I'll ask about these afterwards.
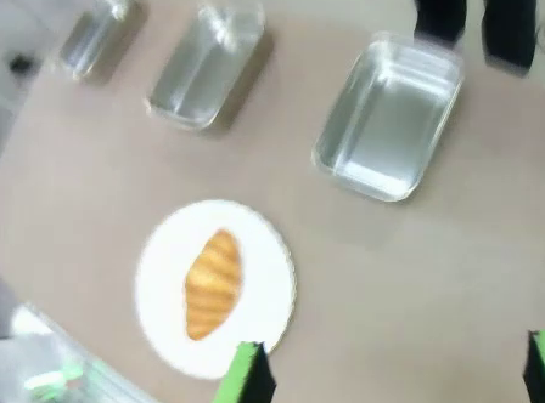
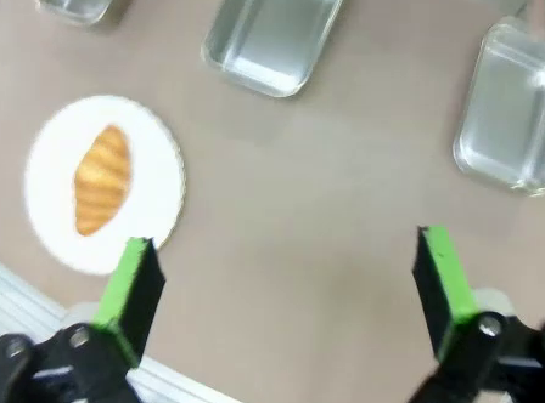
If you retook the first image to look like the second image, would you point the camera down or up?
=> down
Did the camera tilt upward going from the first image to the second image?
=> no
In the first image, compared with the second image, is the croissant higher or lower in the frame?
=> lower
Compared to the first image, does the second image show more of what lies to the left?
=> no
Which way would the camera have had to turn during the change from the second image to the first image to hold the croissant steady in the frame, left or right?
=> right
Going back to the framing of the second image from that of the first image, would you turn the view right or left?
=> right
